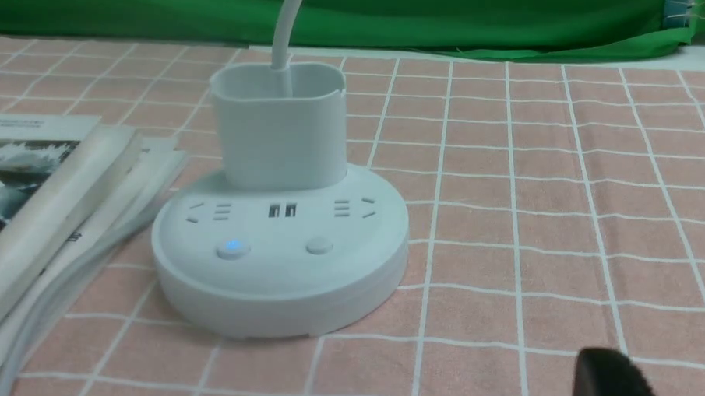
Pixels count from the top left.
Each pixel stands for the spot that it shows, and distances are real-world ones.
**how far away is the spot at pixel [655, 141] from the spot at pixel [519, 26]**
About 19.1 cm

**How much farther from the camera is the spot at pixel [139, 94] than the spot at pixel [655, 141]?**
About 7.7 cm

**please estimate depth for the spot at pixel [44, 76]**
About 59.4 cm

**How far away does the spot at pixel [519, 26] sit from the point where this was shot?**
About 62.7 cm

**Depth reading at the spot at pixel [595, 395]?**
About 9.4 cm

